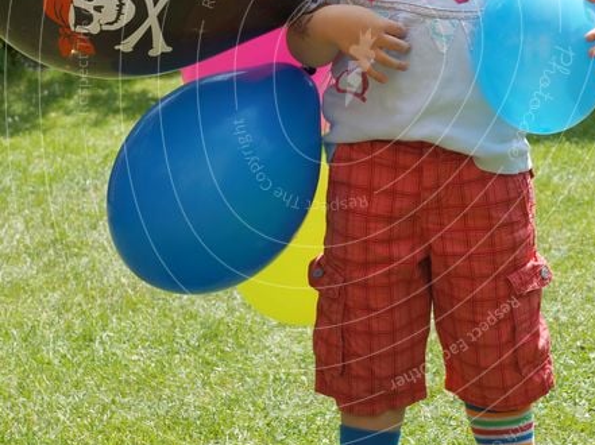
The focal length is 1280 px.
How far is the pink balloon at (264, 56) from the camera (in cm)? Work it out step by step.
Edges: (182, 70), (327, 82)
Real size ≈ 26.3 cm
Size in pixels = √((327 - 182)² + (82 - 70)²) = 145 px
Distance = focal length · real size / size in pixels = 1280 · 26.3 / 145 = 232.2 cm
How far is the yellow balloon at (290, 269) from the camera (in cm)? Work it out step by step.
Edges: (327, 165), (240, 296)
Real size ≈ 30.7 cm
Size in pixels = √((327 - 240)² + (296 - 165)²) = 157 px
Distance = focal length · real size / size in pixels = 1280 · 30.7 / 157 = 250.3 cm
